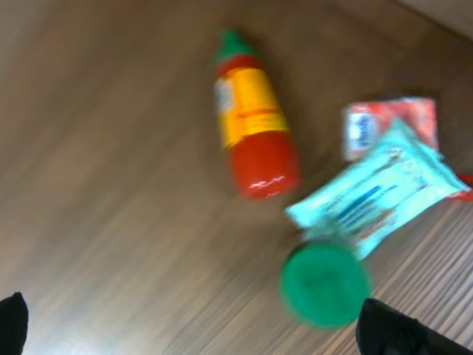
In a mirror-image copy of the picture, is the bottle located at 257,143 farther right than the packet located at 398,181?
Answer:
yes
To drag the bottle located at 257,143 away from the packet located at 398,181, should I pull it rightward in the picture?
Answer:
no
